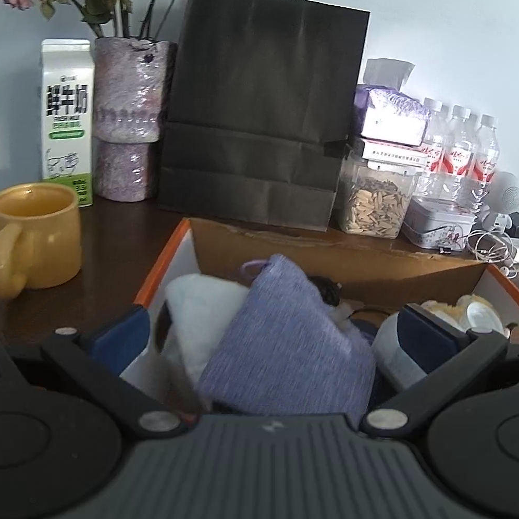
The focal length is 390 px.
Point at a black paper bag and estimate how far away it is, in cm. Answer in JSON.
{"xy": [267, 114], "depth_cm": 52.7}
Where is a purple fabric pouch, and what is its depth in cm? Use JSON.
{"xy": [293, 344], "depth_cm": 22.4}
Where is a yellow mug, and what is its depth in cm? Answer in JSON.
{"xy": [35, 242], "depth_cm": 30.2}
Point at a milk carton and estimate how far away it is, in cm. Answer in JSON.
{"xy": [66, 120], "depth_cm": 45.1}
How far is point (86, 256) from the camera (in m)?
0.397
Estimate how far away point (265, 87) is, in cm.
51.6
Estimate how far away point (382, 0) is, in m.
0.568
